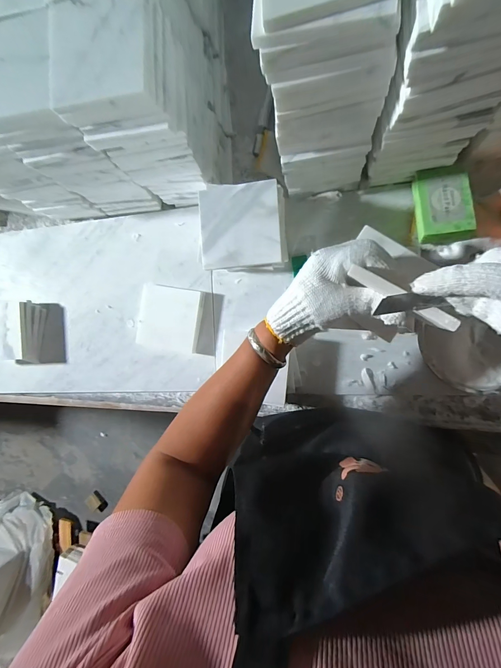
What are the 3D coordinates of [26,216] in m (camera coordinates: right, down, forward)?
(-0.431, -0.225, 0.601)

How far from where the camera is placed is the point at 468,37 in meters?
0.214

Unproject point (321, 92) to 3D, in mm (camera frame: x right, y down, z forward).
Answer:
(63, -214, 277)

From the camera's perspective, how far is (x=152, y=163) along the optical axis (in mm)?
397

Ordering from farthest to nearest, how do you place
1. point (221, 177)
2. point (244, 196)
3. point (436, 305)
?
point (221, 177)
point (244, 196)
point (436, 305)

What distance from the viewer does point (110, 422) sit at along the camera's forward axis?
150.1 cm

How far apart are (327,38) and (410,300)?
0.204 metres

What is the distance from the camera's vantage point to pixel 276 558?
19.6cm

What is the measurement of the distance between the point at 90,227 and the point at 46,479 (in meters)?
1.465

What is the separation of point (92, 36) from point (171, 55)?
7.7 cm

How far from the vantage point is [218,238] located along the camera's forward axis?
1.295ft

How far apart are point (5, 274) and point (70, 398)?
26.9cm

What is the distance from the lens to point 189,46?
1.282 ft

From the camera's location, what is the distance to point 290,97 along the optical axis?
28.0 cm

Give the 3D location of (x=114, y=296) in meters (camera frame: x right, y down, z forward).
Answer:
(-0.243, -0.067, 0.560)

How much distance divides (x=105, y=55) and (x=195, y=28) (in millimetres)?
197

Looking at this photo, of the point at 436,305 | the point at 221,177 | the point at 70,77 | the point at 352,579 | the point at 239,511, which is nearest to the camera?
the point at 352,579

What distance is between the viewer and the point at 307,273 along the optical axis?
12.26 inches

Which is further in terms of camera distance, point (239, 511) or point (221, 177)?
point (221, 177)

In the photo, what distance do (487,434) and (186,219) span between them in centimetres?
121.8

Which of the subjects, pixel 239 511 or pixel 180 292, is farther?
pixel 180 292

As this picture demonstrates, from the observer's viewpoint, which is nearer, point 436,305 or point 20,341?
point 436,305

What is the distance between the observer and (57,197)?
0.483 metres
